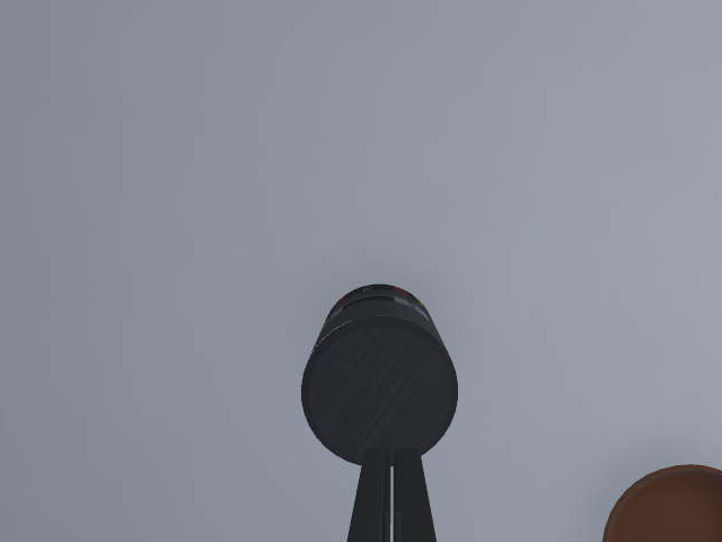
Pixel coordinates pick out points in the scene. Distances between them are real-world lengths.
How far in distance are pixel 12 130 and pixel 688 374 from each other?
46.5cm

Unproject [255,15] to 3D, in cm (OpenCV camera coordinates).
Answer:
(-6.4, -15.7, 34.0)

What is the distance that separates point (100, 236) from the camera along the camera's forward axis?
0.36 metres

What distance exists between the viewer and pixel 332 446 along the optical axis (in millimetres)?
257

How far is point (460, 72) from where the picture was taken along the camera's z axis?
34.0cm

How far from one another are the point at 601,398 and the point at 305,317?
0.21 m

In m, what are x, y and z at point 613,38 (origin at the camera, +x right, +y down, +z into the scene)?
(0.159, -0.146, 0.335)

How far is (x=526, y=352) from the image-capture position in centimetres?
36.1

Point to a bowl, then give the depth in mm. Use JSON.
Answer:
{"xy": [685, 508], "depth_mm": 367}

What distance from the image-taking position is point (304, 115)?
1.137ft

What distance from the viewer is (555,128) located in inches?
13.49

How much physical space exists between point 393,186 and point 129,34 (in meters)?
0.19

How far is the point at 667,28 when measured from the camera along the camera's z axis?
1.093ft

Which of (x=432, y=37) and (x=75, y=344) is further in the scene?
(x=75, y=344)

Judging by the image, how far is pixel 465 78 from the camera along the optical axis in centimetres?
34.1

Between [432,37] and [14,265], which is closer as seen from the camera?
[432,37]

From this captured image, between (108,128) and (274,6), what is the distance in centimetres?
12.8

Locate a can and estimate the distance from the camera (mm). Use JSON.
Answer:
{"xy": [379, 376], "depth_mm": 252}
